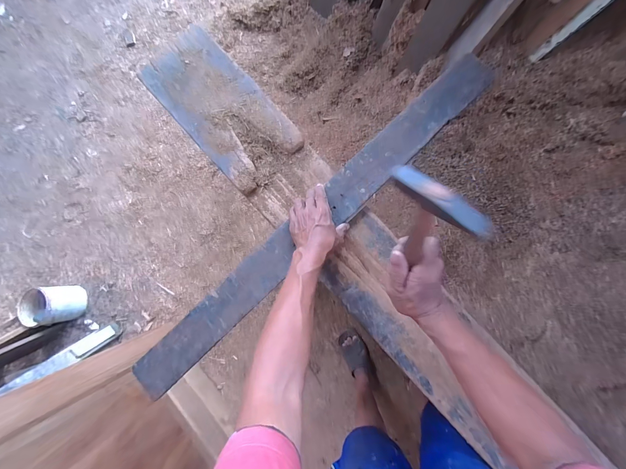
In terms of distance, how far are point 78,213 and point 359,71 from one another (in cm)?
163.6

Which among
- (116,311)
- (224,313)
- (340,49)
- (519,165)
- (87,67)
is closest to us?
(224,313)

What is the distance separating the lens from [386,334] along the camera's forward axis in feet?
1.822

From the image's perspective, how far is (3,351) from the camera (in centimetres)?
115.3

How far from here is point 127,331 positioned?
1362 mm

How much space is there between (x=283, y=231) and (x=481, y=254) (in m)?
0.699

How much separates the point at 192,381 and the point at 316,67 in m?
1.533

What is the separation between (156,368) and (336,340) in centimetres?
82.7

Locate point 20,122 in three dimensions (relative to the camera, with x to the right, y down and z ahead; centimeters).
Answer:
(-174.7, -67.3, 160.0)

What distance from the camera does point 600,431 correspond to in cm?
84.3

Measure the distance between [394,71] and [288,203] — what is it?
808 mm

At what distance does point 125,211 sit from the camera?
143.9cm

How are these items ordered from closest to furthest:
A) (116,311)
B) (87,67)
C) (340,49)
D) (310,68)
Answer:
(340,49), (310,68), (116,311), (87,67)

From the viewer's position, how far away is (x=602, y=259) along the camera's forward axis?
0.770 metres

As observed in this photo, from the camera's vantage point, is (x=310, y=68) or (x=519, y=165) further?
(x=310, y=68)

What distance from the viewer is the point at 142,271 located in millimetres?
1374

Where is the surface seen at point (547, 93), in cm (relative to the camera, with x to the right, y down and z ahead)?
(61.6, -37.0, 70.4)

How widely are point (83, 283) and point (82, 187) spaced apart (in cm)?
53.4

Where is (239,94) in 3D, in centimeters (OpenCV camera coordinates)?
(-16.1, -30.9, 59.0)

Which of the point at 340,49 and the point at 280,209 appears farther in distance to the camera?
the point at 340,49

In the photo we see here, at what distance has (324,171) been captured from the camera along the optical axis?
1.945 ft

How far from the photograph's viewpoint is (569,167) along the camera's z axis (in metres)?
0.746

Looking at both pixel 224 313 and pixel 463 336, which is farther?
pixel 224 313
